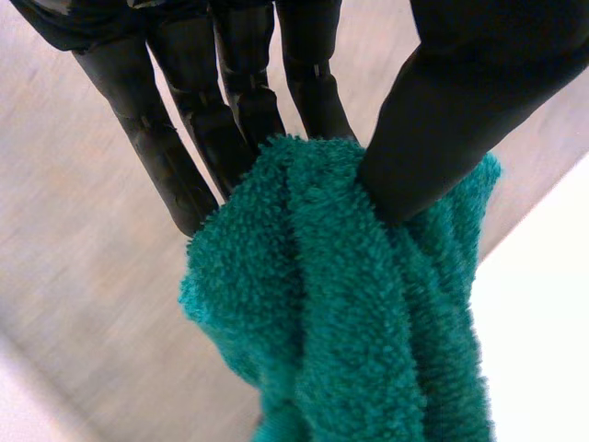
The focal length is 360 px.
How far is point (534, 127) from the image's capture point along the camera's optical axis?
0.698 metres

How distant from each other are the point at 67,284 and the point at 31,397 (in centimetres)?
16.5

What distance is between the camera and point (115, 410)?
562mm

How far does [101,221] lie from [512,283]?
0.641 meters

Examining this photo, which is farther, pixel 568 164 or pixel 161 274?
pixel 568 164

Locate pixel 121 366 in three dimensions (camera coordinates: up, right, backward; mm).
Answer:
(-226, -276, -567)

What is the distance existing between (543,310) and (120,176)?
636 millimetres

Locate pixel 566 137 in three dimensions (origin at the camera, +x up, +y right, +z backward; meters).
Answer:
(0.171, 0.535, -0.706)

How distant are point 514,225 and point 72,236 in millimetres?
776

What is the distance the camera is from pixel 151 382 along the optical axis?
572 mm

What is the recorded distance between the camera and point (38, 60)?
22.86 inches

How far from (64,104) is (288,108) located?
0.367m

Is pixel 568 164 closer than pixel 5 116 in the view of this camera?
No

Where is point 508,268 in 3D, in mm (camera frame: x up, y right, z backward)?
(-71, 340, -572)

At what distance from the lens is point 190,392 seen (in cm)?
57.9

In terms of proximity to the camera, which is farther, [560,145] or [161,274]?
[560,145]

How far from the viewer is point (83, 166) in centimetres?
58.0

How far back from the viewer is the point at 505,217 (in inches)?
26.63

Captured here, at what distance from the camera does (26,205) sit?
56.4 centimetres

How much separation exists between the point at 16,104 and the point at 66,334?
0.375 m

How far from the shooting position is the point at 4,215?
559 mm
